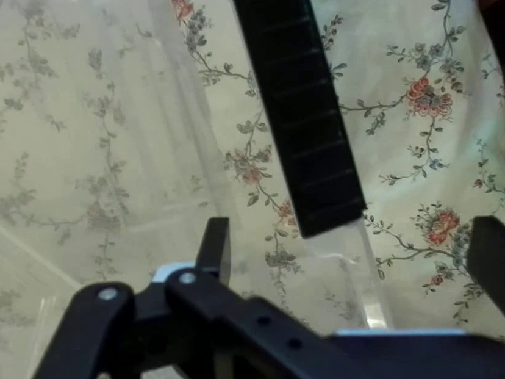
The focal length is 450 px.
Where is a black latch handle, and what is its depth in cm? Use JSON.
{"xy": [295, 101], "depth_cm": 16.0}
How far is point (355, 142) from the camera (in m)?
0.425
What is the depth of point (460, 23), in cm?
40.6
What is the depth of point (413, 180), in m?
0.421
